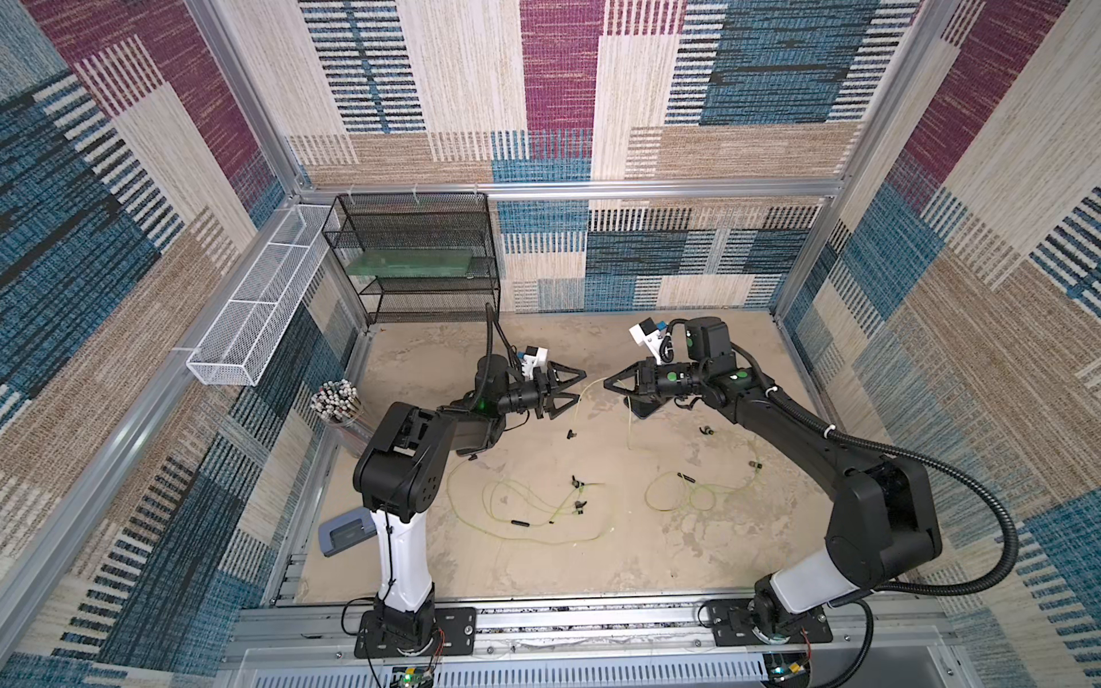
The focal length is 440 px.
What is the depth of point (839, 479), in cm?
47.4
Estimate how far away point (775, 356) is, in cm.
114.4
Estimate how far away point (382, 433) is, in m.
0.56
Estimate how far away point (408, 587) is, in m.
0.61
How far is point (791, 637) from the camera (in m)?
0.74
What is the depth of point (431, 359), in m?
1.15
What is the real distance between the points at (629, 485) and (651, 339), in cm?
33.7
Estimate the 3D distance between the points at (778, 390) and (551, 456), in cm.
51.2
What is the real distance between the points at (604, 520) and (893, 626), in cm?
52.3
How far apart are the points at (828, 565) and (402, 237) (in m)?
1.06
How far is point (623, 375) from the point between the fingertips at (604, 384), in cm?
4.2
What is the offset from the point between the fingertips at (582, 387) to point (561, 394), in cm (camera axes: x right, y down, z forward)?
-4.2, 1.8, 3.3
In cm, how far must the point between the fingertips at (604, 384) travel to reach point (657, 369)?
10.4
